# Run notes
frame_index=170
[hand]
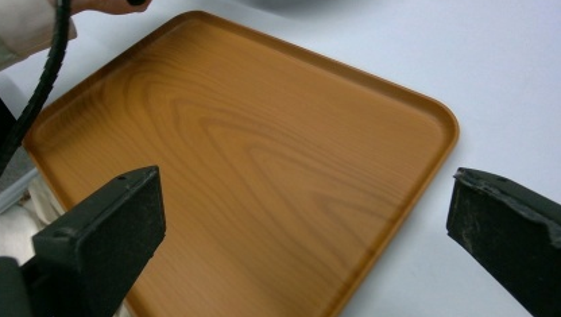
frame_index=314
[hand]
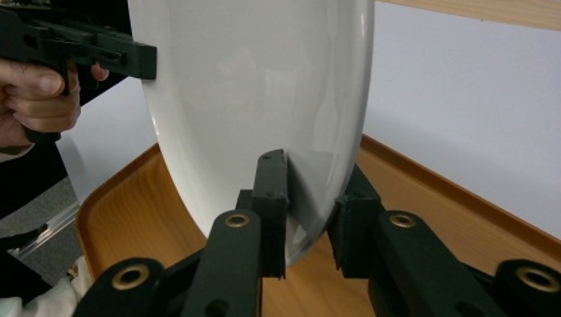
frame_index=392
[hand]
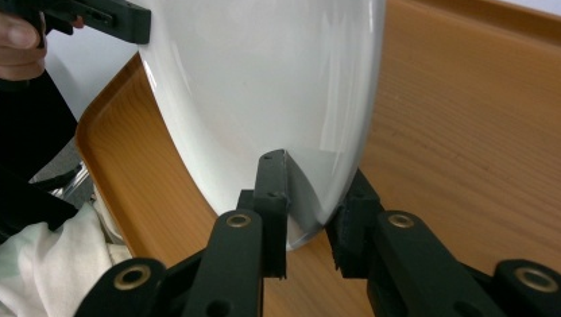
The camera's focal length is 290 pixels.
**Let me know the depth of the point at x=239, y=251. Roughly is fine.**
0.06 m

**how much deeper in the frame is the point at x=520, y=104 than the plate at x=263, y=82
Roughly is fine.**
0.03 m

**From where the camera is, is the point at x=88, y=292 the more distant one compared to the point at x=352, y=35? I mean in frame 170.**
no

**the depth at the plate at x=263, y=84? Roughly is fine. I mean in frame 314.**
0.12 m

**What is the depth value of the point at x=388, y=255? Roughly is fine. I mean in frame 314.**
0.06 m

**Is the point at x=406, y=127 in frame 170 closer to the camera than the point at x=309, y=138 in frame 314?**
no

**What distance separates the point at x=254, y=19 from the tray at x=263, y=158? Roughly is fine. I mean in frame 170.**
0.22 m

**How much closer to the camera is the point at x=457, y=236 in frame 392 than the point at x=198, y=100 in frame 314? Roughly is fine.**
0.04 m

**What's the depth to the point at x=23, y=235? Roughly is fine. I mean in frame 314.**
1.21 m

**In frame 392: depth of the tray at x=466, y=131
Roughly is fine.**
0.16 m

